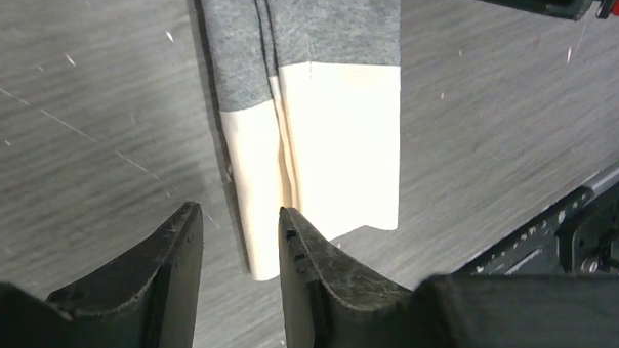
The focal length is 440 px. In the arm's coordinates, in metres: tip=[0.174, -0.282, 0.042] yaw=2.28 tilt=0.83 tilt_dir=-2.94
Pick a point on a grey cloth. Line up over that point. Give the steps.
Grey cloth: pixel (292, 10)
Where the gripper would land: (204, 195)
Gap right in the picture ≈ 0.031 m
Gap up in the picture ≈ 0.071 m
Picture right, in the arm's axes = (cos(yaw), sin(yaw)) = (cos(2.28), sin(2.28)) = (-0.651, 0.759)
Picture up, in the arm's axes = (-sin(yaw), cos(yaw)) = (-0.759, -0.651)
Move = gap right × picture right + gap up × picture up = 0.031 × (-0.651, 0.759) + 0.071 × (-0.759, -0.651) = (-0.074, -0.023) m
Goal = tip + move = (0.174, -0.282) + (-0.074, -0.023) = (0.100, -0.305) m
Length of the move = √((-0.074)² + (-0.023)²) = 0.077 m
Lined up to begin with (within 0.02 m)? 0.077 ≥ 0.02, so no
